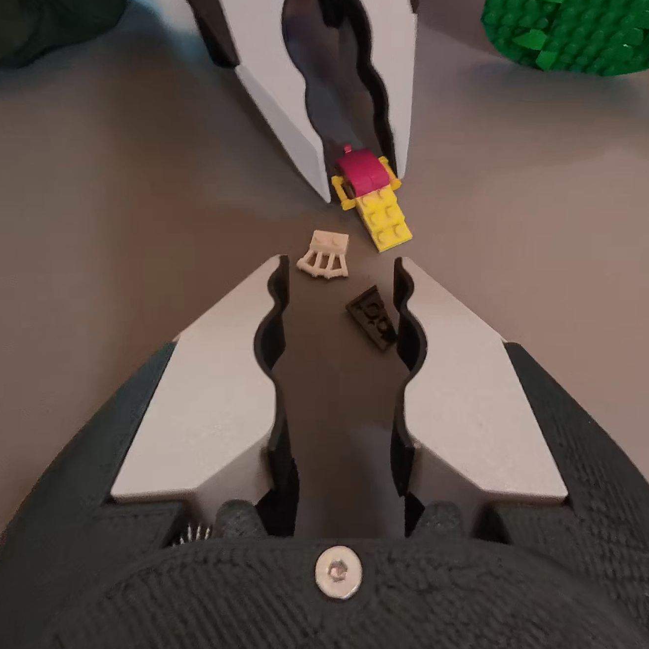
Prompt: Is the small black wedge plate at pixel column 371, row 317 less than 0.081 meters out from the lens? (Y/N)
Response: N

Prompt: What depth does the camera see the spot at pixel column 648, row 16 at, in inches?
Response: It's 5.9 inches away.

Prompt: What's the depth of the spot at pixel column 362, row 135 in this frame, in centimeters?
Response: Around 19.6 centimeters.

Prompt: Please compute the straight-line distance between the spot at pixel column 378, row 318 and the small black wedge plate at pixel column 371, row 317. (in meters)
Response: Around 0.003 meters, point to point.

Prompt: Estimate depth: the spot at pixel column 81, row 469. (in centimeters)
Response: About 7.1 centimeters from the camera.

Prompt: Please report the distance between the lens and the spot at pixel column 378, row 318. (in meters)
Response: I'd estimate 0.160 meters.

